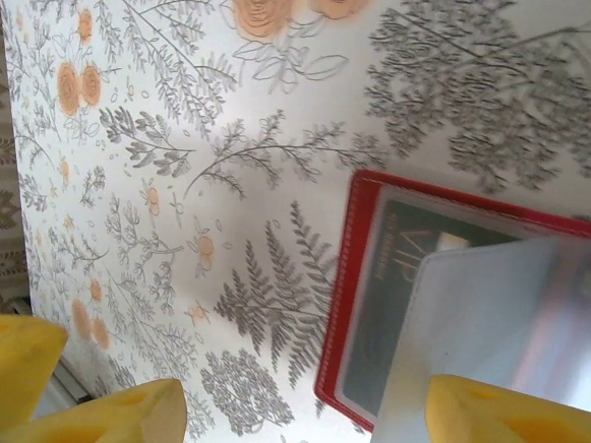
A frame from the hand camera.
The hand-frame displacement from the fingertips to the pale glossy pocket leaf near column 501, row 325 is 2.2in right, 0.2in up and 0.8in forward.
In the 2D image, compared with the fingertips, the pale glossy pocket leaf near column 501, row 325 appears higher.
